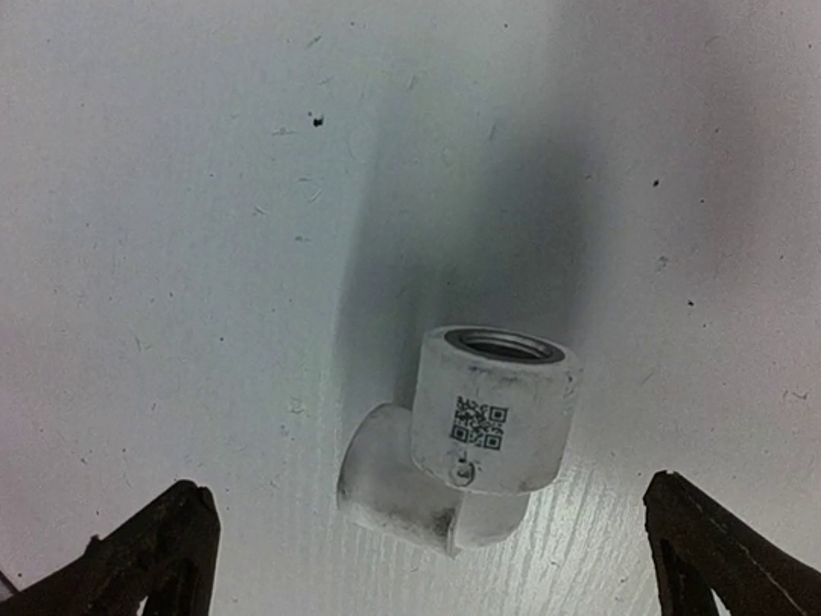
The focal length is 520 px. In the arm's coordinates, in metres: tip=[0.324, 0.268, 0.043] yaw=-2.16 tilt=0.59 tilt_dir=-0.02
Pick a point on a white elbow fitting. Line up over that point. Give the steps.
White elbow fitting: pixel (491, 411)
Where the gripper would land: (455, 492)
Gap right in the picture ~ 0.008 m
Gap up in the picture ~ 0.020 m
Picture right, in the arm's axes = (cos(yaw), sin(yaw)) = (cos(-2.16), sin(-2.16)) = (-0.556, -0.831)
Picture up, in the arm's axes = (-sin(yaw), cos(yaw)) = (0.831, -0.556)
Move = gap right * picture right + gap up * picture up = 0.008 * (-0.556, -0.831) + 0.020 * (0.831, -0.556) = (0.012, -0.018) m
Goal = tip + move = (0.324, 0.268) + (0.012, -0.018) = (0.336, 0.250) m
Length of the move = sqrt(0.012**2 + (-0.018)**2) = 0.022 m
Lined up before moving (within 0.02 m)? 0.022 >= 0.02, so no
